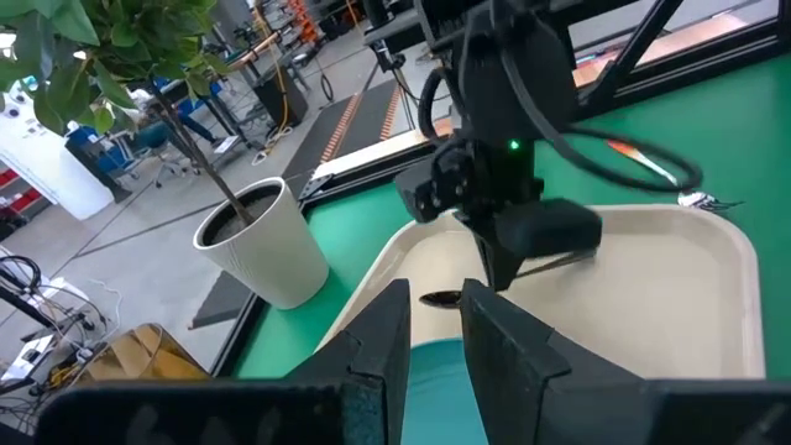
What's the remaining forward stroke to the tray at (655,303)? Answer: 0.191 m
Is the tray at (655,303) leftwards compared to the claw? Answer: no
